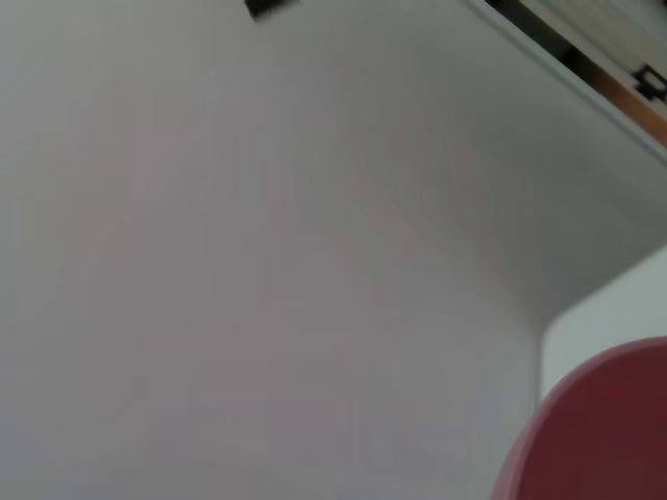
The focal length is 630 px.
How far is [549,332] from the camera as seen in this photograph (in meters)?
0.649

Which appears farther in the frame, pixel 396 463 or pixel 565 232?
pixel 565 232

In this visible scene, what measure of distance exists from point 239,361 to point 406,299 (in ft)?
0.649

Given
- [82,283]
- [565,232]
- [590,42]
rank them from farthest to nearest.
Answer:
[590,42], [565,232], [82,283]

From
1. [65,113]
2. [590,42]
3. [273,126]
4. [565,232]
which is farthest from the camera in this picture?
[590,42]

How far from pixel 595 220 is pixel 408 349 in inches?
19.19

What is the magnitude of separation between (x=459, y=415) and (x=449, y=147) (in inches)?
15.07

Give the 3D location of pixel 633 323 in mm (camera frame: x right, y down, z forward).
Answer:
(262, 61, 548)

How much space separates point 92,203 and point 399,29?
0.607 metres

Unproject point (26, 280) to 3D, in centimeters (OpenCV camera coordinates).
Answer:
(-19.0, 1.8, 40.8)

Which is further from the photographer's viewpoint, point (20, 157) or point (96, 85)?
point (96, 85)

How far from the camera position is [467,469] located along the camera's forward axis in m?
0.514

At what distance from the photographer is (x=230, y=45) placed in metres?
0.668

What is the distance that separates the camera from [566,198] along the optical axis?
2.958 ft

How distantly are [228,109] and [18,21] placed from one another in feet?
0.614

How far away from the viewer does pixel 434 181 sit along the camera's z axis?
0.741m

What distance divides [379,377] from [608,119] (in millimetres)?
912

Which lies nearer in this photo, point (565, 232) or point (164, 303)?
point (164, 303)

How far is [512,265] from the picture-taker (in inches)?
28.59

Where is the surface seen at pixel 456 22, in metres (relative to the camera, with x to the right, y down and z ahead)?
(0.217, -0.383, 1.062)

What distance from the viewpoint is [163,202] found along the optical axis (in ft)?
1.645

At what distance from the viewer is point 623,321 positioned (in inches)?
22.04

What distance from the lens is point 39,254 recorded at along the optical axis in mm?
422
